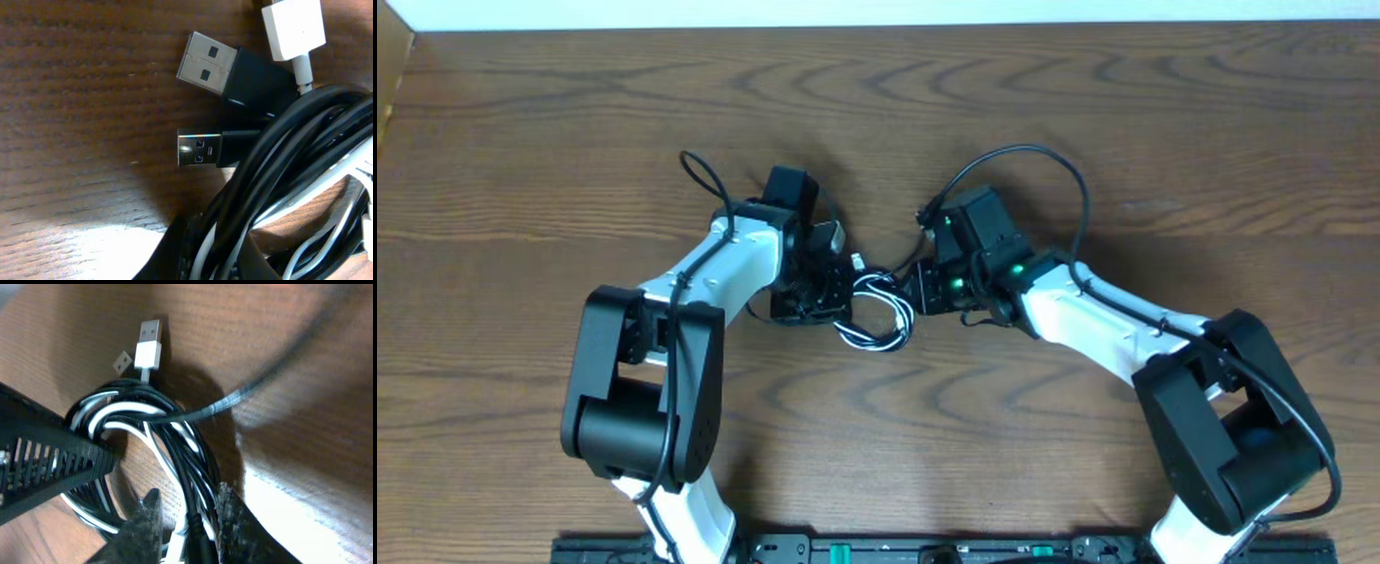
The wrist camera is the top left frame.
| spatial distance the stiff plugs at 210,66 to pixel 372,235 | 10.2 cm. |
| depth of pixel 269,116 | 7.8 cm. |
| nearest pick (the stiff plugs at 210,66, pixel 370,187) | The stiff plugs at 210,66. |
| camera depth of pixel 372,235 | 10.2 cm. |
